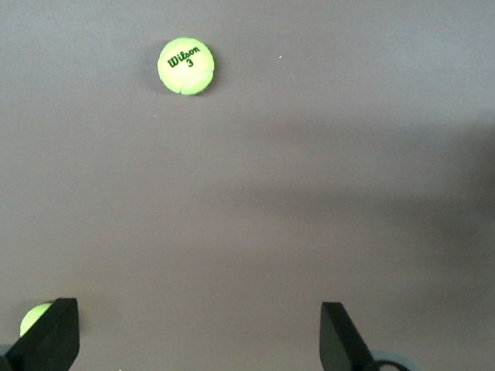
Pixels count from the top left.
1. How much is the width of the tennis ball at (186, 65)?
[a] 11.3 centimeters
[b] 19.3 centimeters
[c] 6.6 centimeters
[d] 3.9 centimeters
[c]
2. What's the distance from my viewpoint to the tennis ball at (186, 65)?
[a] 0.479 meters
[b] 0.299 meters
[a]
